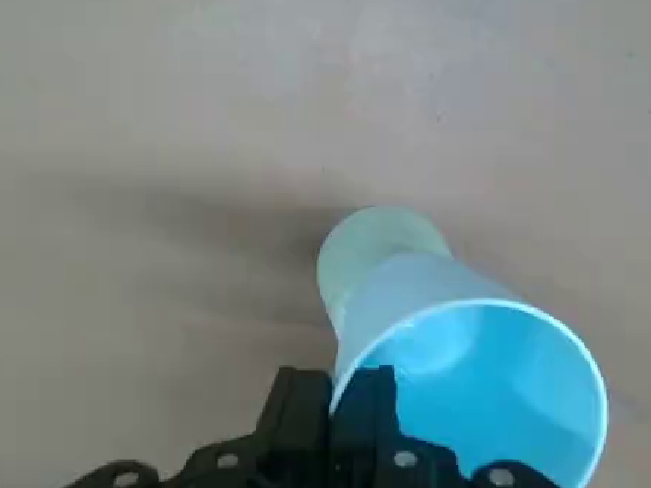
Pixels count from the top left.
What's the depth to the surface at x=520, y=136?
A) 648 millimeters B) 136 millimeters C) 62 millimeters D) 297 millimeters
D)

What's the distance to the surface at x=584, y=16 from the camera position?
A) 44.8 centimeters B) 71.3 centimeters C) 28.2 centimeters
C)

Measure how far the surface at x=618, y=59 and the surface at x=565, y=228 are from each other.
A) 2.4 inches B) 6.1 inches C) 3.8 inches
C)

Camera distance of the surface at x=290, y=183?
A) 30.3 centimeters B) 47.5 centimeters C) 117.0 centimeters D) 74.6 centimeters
A)

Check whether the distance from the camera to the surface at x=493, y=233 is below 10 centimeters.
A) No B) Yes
A)

